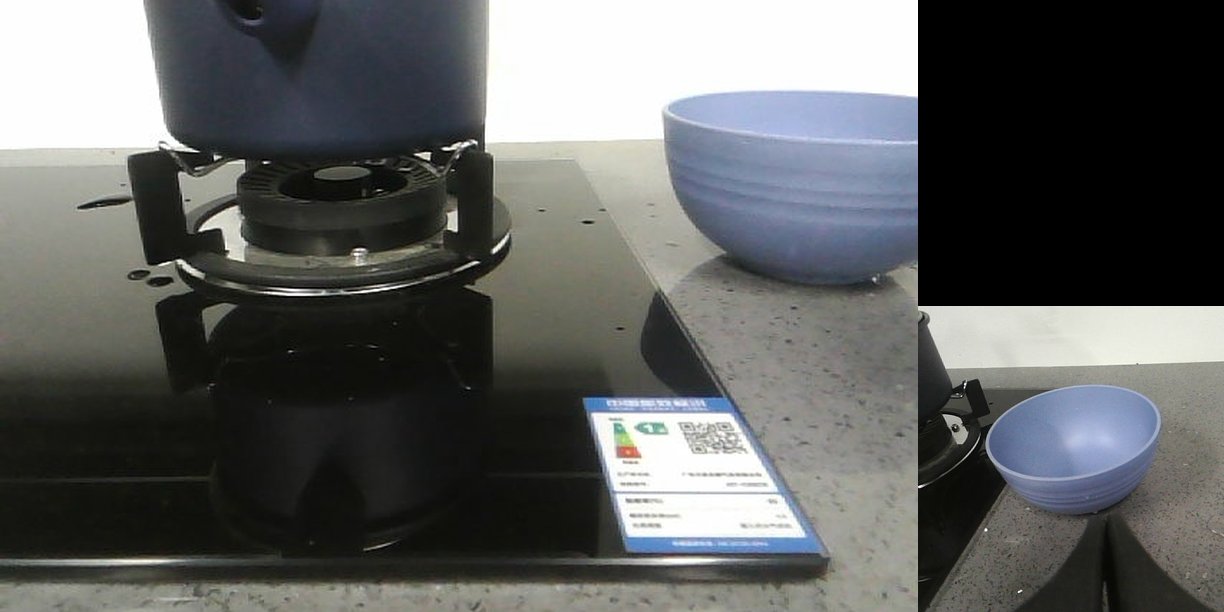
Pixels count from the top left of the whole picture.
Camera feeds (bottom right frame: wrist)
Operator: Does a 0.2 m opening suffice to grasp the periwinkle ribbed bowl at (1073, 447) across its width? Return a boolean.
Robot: true
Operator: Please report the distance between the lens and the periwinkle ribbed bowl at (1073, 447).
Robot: ~0.338 m
